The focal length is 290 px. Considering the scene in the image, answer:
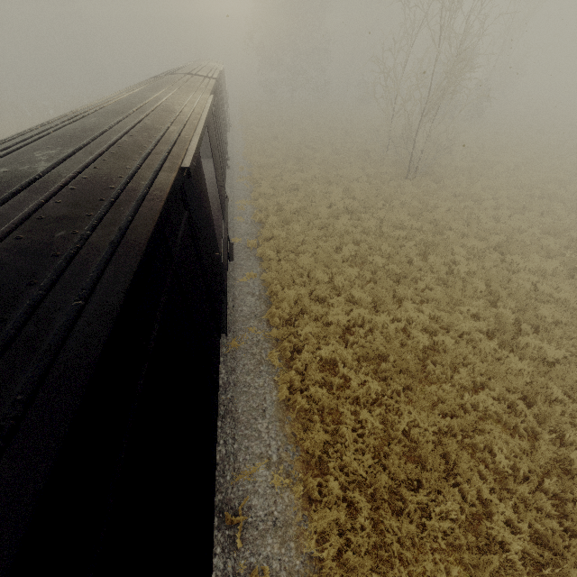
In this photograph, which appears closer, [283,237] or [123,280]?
[123,280]

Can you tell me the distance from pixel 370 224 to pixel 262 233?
4857 mm

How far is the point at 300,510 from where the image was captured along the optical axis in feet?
17.1

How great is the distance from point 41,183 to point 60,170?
400mm

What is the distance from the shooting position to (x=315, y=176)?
18578 mm

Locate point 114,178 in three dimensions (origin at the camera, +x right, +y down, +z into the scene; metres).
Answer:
(-2.02, -1.28, 3.35)

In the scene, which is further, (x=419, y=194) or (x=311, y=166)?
(x=311, y=166)

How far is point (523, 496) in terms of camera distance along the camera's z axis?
17.9 ft

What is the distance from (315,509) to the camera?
511cm

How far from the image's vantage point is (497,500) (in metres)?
5.19

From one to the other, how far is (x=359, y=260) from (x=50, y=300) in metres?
10.8

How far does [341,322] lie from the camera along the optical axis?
850 centimetres

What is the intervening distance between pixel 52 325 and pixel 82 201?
1677mm

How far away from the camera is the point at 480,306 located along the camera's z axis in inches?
356

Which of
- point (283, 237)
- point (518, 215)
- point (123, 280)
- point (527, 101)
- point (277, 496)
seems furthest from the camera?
point (527, 101)

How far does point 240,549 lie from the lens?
467 cm

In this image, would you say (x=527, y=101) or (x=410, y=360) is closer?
(x=410, y=360)

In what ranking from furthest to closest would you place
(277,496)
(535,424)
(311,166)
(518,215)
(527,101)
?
1. (527,101)
2. (311,166)
3. (518,215)
4. (535,424)
5. (277,496)
